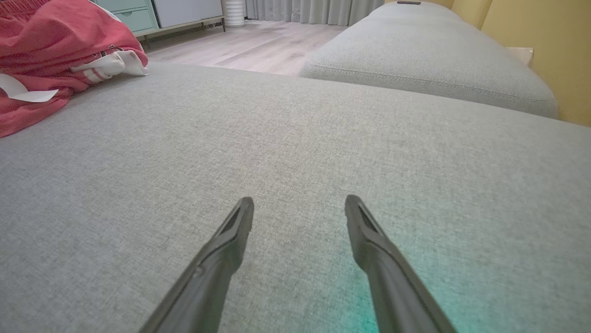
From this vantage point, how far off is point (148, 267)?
106 mm.

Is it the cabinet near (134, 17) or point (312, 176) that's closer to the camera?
Point (312, 176).

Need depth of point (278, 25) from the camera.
3093 mm.

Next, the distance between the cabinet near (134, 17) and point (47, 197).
2390 mm.

